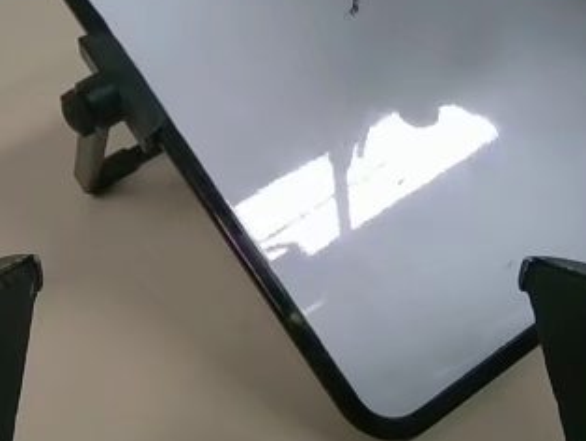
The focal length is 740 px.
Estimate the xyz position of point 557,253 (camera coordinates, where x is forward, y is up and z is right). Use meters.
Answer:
(0.192, -0.009, 0.066)

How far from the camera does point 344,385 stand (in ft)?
0.567

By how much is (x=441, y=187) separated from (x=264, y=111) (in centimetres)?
4.9

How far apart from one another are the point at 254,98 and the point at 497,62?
6.8 cm

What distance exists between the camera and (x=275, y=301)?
0.177 meters

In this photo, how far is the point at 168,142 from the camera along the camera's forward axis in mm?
184

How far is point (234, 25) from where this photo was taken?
7.73 inches

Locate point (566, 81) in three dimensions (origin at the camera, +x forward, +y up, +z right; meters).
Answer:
(0.208, 0.038, 0.074)

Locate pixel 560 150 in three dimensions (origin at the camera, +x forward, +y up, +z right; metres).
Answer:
(0.201, 0.018, 0.070)

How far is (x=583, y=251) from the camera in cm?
19.3

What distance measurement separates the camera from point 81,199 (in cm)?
28.7

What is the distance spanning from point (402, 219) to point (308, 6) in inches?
2.52

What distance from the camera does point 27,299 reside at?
0.097m

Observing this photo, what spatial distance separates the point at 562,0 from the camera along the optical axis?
8.53 inches

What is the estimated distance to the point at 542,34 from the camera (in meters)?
0.212

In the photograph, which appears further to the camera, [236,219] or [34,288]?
[236,219]

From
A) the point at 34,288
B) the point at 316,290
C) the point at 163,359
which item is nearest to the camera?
the point at 34,288

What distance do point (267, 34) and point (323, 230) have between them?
2.20 inches

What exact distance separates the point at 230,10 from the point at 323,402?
0.350ft

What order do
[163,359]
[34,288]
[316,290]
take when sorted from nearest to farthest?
[34,288] < [316,290] < [163,359]

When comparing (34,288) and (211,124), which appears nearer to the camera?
(34,288)

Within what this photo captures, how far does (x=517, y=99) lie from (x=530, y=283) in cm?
10.5

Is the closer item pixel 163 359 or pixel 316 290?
pixel 316 290
